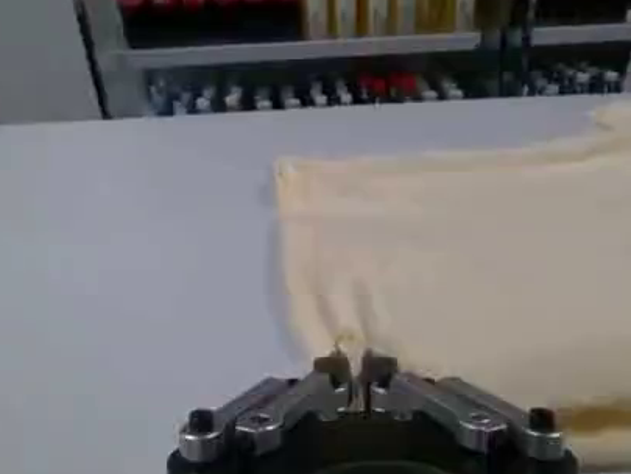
Q: What's the distance between the surface at 103,275 and the surface at 201,88? No need to be exact. Use a full sentence.
A: The actual distance between the surface at 103,275 and the surface at 201,88 is close to 119 centimeters.
Q: Which lies at a shorter distance from the camera: the surface at 323,334 or the surface at 192,237? Use a full sentence.
A: The surface at 323,334 and the surface at 192,237 differ in depth, and the closer of them is the surface at 323,334.
Q: How far does the surface at 72,267 lie from the point of view of this shot? No need to be exact. Use a full sentence.
A: Looking through the camera, the surface at 72,267 is about 33 centimeters away.
Q: depth of the surface at 491,172
No need to be exact. Use a full sentence.
A: The z-distance from the camera to the surface at 491,172 is 42 centimeters.
Q: For the surface at 103,275 and the surface at 201,88, whose distance to the camera is larger? Use a full sentence.
A: Between the surface at 103,275 and the surface at 201,88, the one lying at greater depth is the surface at 201,88.
Q: What's the z-distance of the surface at 248,95 from the camera? No need to be exact. Use a full sentence.
A: From the lens, the surface at 248,95 is about 138 centimeters away.
Q: Measure the straight-line distance from the surface at 192,237 to the surface at 248,95. No need to be exact. Use a full sentence.
A: The Euclidean distance from the surface at 192,237 to the surface at 248,95 measures 110 centimeters.
Q: Kindly provide the distance between the surface at 491,172 and the surface at 323,334. No need to be exact. Use a full sentence.
A: The real-world distance between the surface at 491,172 and the surface at 323,334 is approximately 24 centimeters.
